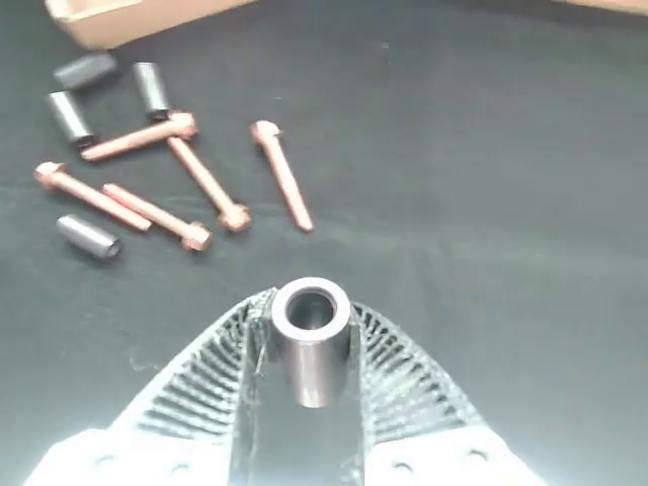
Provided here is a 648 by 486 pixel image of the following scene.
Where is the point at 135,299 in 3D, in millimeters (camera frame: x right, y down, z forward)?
(-125, 43, 316)

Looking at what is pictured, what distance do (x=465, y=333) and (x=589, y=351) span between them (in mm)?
87

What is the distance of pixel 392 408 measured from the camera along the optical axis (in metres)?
0.090

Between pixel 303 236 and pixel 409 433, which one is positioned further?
pixel 303 236

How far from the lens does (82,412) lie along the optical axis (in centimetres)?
30.7

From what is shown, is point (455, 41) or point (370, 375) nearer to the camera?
point (370, 375)

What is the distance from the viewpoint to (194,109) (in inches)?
13.02

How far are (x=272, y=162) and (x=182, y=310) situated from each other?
12.0 centimetres

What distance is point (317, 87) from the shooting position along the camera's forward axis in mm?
335

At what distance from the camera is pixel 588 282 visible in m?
0.324

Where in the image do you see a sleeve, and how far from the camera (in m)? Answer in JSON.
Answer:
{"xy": [310, 344], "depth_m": 0.112}

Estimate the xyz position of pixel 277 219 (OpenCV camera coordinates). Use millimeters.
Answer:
(-29, -12, 324)

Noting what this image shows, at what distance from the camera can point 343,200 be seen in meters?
0.326

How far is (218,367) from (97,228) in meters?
0.251

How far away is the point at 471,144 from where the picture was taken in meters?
0.332

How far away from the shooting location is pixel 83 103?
33.0 cm

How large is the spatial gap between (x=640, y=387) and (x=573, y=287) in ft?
0.268

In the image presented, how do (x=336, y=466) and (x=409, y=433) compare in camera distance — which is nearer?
(x=409, y=433)
